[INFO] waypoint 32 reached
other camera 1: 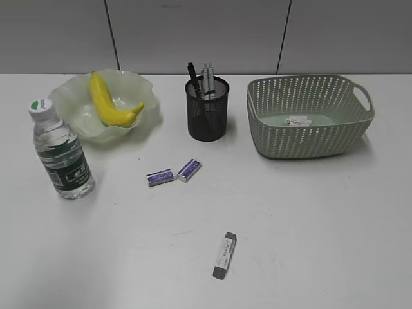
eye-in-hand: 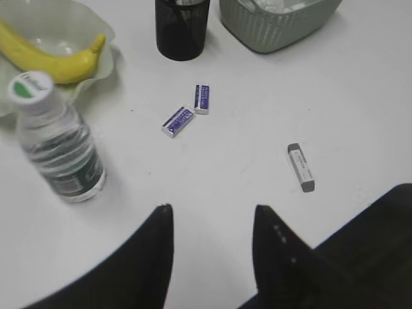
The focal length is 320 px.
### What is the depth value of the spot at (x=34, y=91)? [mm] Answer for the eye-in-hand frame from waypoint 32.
Approximately 229 mm.

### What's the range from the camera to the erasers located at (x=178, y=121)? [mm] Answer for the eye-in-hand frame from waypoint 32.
Approximately 422 mm.

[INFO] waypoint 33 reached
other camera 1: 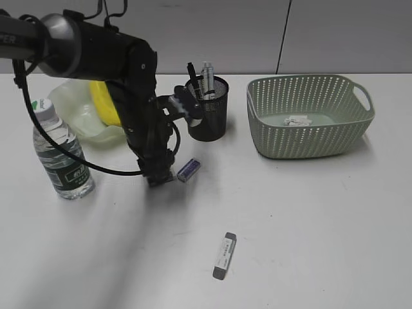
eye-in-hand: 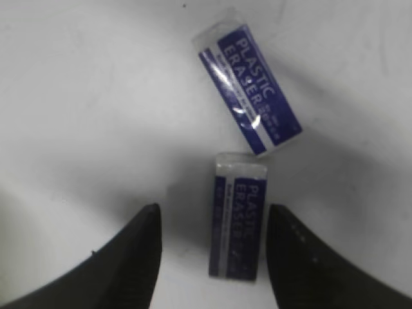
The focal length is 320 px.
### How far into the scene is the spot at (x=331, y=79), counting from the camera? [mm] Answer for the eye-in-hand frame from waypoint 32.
Approximately 506 mm.

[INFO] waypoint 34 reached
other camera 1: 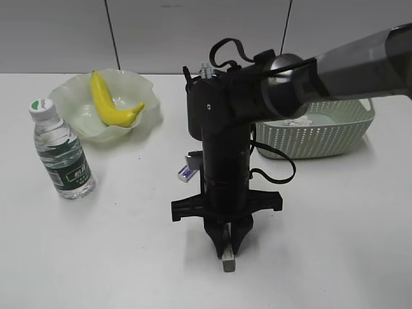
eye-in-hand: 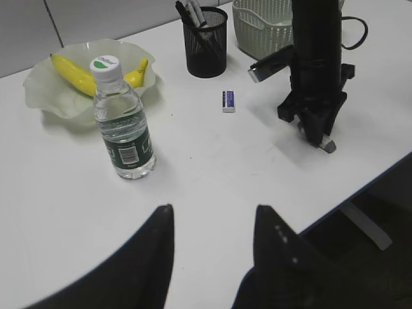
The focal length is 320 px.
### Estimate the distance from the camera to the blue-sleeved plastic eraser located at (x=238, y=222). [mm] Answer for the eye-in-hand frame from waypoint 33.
Approximately 124 mm.

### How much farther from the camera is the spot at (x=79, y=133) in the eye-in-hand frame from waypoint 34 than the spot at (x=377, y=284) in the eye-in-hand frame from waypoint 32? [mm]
160 mm.

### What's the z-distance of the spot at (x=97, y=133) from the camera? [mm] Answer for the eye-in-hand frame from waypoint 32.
Approximately 412 mm.

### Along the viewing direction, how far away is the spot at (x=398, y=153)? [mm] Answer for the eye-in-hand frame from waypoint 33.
Approximately 125 mm.

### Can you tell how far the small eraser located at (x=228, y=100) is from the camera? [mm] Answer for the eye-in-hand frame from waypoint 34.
Approximately 538 mm.

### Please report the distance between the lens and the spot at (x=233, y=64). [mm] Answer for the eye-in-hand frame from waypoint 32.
Approximately 501 mm.

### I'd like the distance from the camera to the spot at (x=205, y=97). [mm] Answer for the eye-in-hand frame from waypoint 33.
Approximately 125 mm.

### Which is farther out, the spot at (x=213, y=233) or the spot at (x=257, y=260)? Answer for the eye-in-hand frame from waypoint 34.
The spot at (x=213, y=233).

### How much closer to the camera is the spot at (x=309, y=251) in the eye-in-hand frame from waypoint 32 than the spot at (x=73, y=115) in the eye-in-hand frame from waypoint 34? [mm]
454 mm.

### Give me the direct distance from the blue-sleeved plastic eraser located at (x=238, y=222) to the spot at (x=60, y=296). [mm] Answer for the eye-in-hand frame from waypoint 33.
Approximately 73 mm.

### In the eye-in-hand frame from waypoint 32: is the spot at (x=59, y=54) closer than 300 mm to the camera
No.

